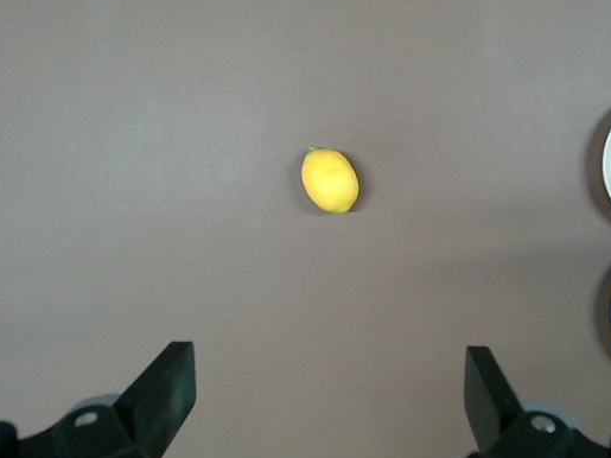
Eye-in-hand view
fingertips → the lemon at pixel [330, 183] - 40 cm
